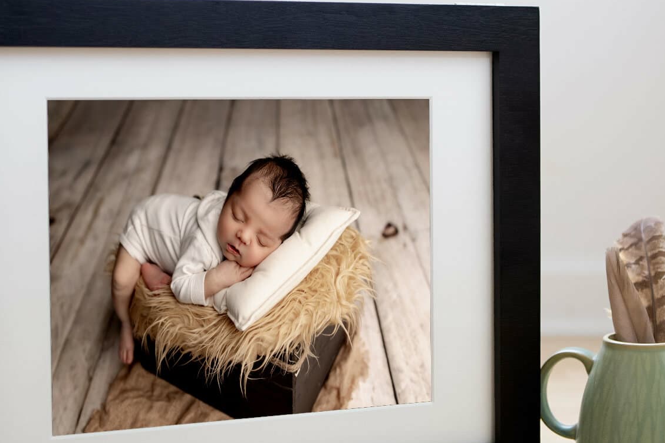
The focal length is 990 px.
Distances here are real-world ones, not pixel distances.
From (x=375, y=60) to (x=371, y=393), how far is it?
24 cm

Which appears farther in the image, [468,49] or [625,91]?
[625,91]

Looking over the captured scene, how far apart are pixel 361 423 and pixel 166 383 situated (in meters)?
0.14

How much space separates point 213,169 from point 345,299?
5.4 inches

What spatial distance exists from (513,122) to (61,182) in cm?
32

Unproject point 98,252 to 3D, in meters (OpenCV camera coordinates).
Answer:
(-0.16, 0.02, 0.71)

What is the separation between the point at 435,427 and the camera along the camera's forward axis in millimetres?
725

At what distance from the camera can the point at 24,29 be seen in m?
0.64

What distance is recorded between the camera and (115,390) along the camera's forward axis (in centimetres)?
68

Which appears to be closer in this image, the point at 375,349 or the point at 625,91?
the point at 375,349

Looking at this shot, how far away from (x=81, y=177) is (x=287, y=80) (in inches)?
6.1

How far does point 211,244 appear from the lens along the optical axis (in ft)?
2.34

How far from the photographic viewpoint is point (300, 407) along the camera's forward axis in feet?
2.29

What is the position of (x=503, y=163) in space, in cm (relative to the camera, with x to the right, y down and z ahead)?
(13, -4, 72)

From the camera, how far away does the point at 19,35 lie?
64 centimetres

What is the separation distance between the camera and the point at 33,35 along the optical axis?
638 millimetres

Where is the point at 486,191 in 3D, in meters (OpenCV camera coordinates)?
(0.11, -0.02, 0.73)

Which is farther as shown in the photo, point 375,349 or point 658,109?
point 658,109

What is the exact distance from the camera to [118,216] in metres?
0.71

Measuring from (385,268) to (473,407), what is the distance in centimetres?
12

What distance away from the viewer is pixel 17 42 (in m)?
0.63
